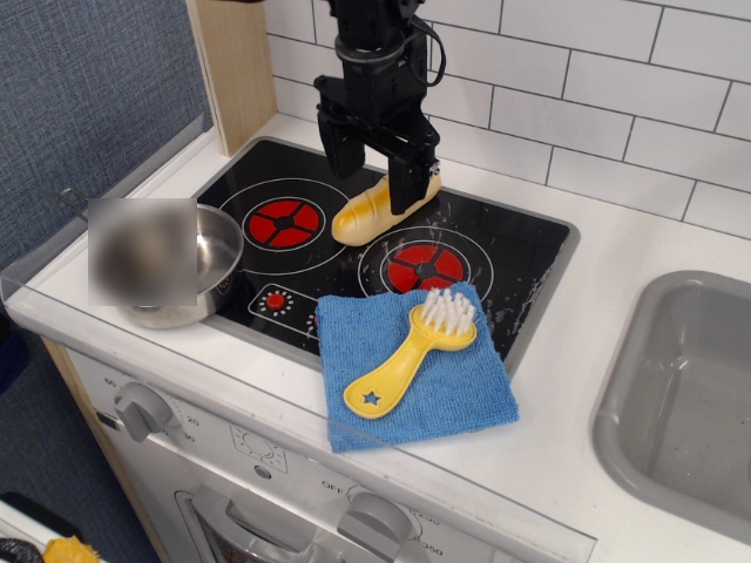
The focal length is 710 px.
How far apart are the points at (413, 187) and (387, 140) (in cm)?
3.5
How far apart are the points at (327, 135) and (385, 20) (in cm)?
10.1
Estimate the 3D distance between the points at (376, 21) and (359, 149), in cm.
12.1
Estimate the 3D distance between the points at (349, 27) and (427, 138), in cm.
7.6
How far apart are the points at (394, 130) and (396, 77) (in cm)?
3.1
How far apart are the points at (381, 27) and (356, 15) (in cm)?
1.5
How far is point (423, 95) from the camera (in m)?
0.445
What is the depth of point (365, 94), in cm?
41.9
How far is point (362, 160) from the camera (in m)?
0.503
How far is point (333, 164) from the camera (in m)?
0.488
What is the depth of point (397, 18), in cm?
39.2
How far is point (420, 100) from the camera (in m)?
0.442
